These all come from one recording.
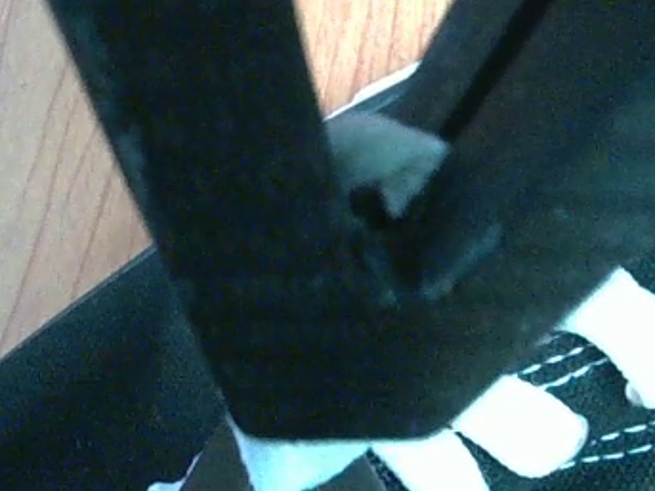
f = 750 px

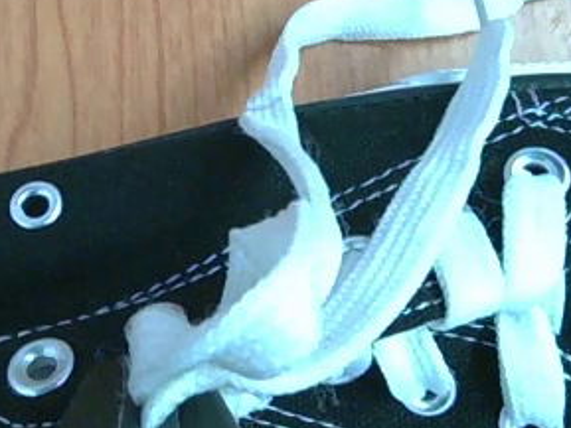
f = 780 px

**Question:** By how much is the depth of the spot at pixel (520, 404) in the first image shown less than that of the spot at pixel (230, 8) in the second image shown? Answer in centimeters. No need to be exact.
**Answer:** 7

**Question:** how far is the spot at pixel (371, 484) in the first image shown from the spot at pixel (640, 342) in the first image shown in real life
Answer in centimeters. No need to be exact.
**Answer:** 5

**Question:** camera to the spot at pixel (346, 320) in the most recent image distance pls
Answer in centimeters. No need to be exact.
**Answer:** 11

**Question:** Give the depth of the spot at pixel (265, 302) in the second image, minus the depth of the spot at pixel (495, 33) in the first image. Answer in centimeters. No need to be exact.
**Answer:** 5

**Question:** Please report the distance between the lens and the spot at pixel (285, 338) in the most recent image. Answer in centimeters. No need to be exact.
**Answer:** 9

